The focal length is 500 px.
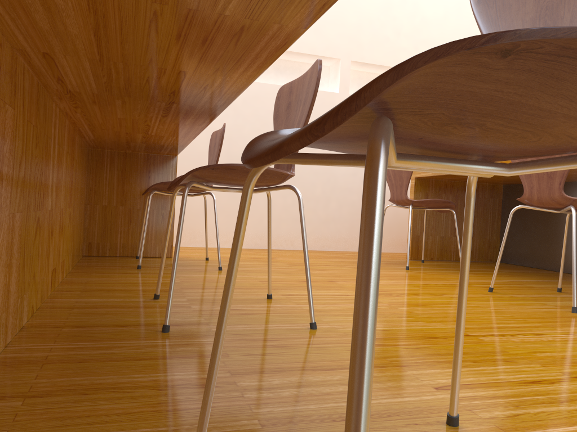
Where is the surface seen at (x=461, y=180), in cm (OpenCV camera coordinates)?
(119, -24, 342)

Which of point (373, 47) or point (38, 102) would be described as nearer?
point (38, 102)

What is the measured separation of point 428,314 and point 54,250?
1.16m

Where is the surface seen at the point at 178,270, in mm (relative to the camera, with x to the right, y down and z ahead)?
(-483, 242, 2203)

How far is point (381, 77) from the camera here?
27 cm

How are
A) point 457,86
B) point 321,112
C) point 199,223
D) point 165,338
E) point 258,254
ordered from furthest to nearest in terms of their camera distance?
point 321,112, point 199,223, point 258,254, point 165,338, point 457,86

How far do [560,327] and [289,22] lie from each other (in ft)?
3.98

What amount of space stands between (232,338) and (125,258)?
1.63 metres

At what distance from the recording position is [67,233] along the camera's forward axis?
1851 mm

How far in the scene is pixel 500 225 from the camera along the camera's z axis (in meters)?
3.59

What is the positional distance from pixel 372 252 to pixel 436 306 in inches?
58.6

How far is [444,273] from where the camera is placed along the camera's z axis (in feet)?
8.81

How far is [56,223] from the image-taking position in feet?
5.08

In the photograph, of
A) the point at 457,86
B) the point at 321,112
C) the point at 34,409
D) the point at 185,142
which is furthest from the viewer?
the point at 321,112

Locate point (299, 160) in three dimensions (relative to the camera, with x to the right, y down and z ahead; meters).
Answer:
(0.01, -0.06, 0.50)

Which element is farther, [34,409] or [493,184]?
[493,184]

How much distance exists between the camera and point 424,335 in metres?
1.24

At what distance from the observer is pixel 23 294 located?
1104 mm

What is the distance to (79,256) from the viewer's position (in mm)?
2387

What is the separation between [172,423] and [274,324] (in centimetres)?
62

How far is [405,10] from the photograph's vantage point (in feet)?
13.0

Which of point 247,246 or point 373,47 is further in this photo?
point 373,47

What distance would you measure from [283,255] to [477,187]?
1.47m
